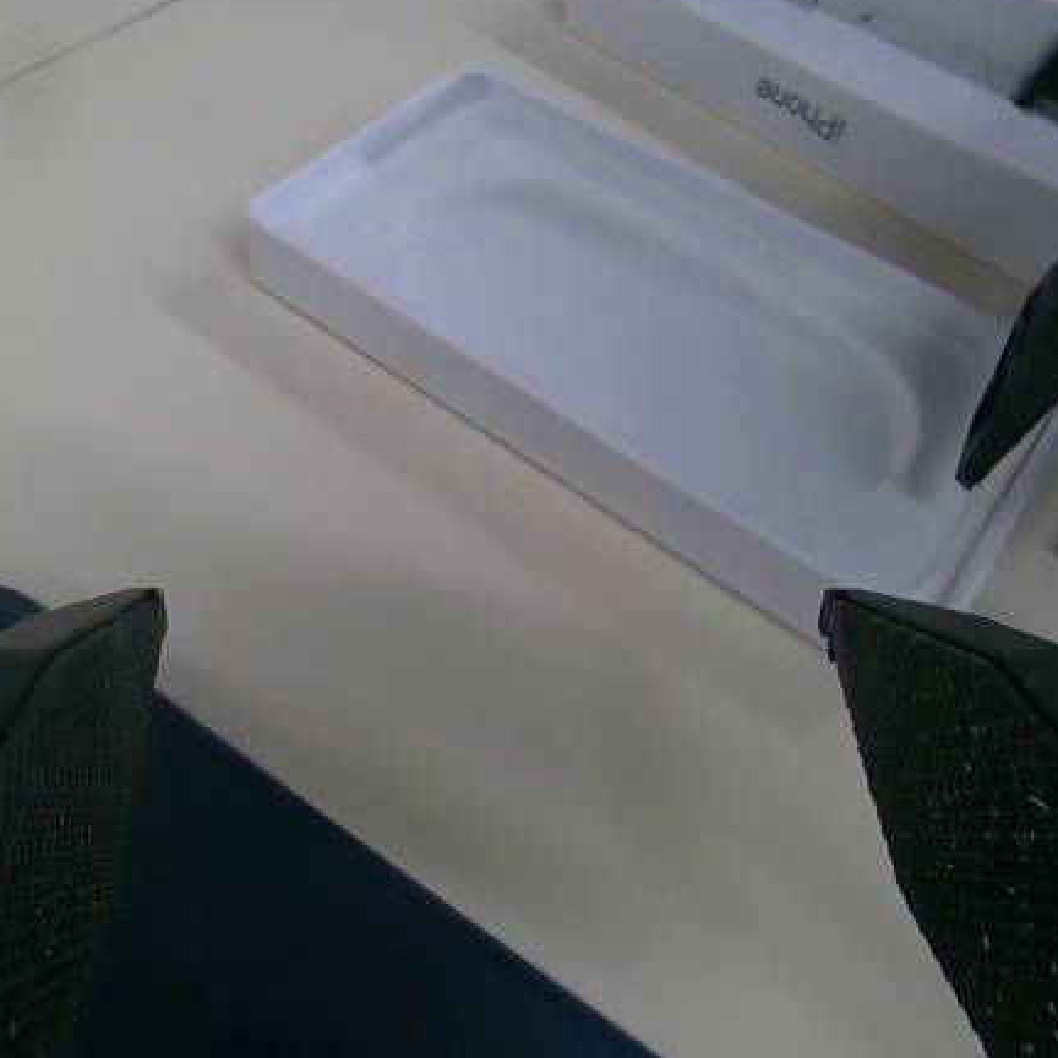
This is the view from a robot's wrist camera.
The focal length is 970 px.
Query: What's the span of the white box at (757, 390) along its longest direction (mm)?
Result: Roughly 175 mm at its longest.
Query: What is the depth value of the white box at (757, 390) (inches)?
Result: The camera is 8.8 in from the white box at (757, 390).
